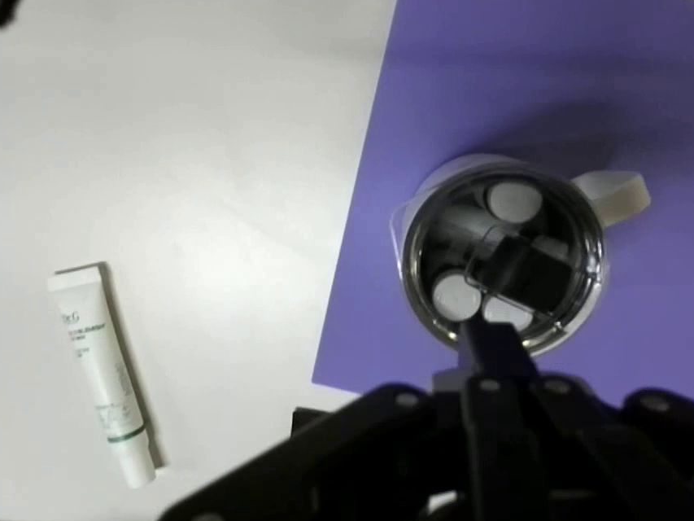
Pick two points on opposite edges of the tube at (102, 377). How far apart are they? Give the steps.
Real size ~ 14.4 cm
Endpoints: (74, 268), (132, 488)
Size in the image = sqrt((132 - 74)**2 + (488 - 268)**2) = 228 px
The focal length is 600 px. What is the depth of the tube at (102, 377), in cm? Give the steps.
Distance = focal length * real size / size in the image = 600 * 14.4 / 228 = 37.9 cm
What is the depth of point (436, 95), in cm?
32.5
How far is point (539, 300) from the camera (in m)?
0.252
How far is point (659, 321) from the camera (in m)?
0.352
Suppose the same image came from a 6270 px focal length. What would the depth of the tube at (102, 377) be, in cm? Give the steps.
Distance = focal length * real size / size in the image = 6270 * 14.4 / 228 = 396.0 cm
